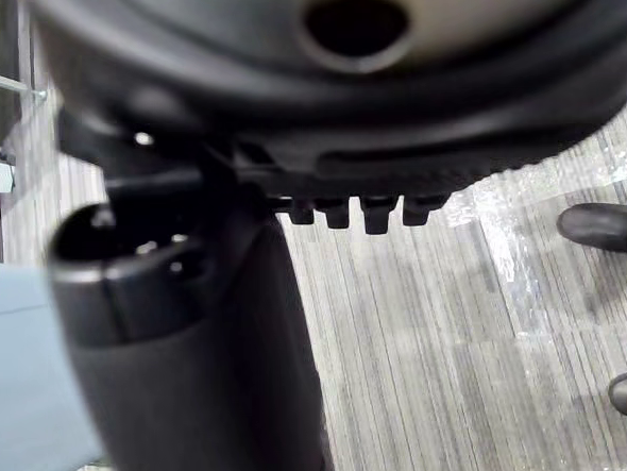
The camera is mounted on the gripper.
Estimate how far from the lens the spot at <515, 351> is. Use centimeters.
54.7 centimeters.
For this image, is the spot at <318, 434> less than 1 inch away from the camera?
No.
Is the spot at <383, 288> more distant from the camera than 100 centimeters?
No.
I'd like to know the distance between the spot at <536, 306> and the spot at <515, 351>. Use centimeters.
8.7 centimeters.
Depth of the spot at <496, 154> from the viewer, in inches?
2.2 inches.
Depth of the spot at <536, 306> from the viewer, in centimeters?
53.8 centimeters.
